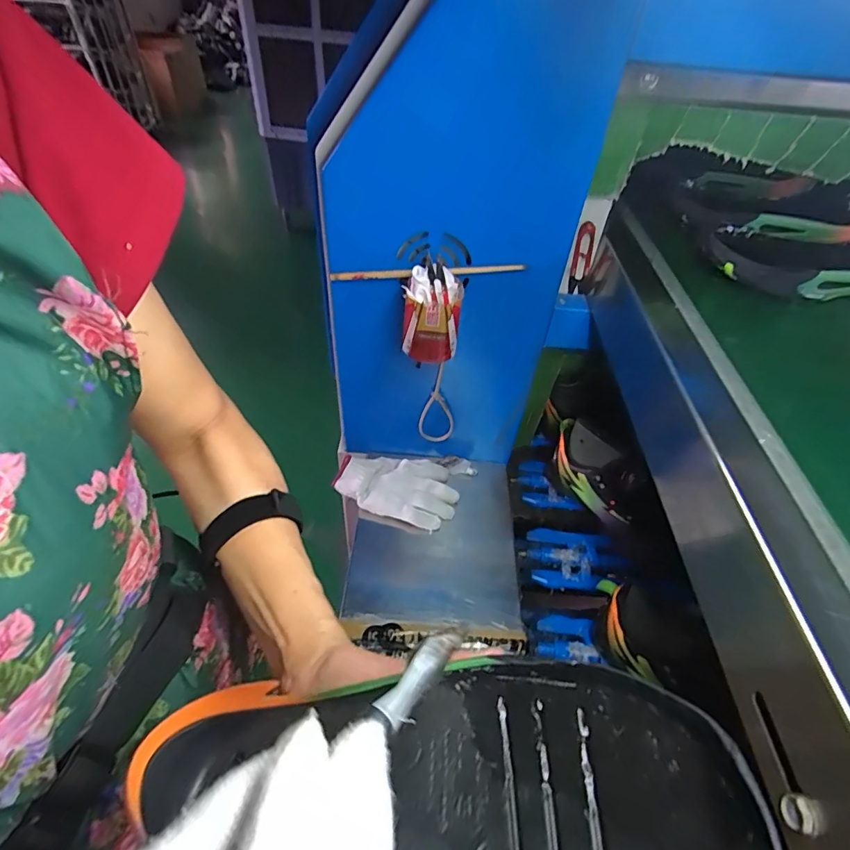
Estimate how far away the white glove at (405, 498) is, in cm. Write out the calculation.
Edges: (340, 468), (476, 473)
Physical size ~ 21.6 cm
Size in pixels = sqrt((476 - 340)**2 + (473 - 468)**2) = 136 px
Focal length ~ 470 px
Distance from the camera = focal length * physical size / size in pixels = 470 * 21.6 / 136 = 74.6 cm
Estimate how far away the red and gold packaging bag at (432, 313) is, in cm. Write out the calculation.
Edges: (434, 262), (430, 364)
Physical size ~ 11.9 cm
Size in pixels = sqrt((434 - 430)**2 + (364 - 262)**2) = 102 px
Distance from the camera = focal length * physical size / size in pixels = 470 * 11.9 / 102 = 54.8 cm
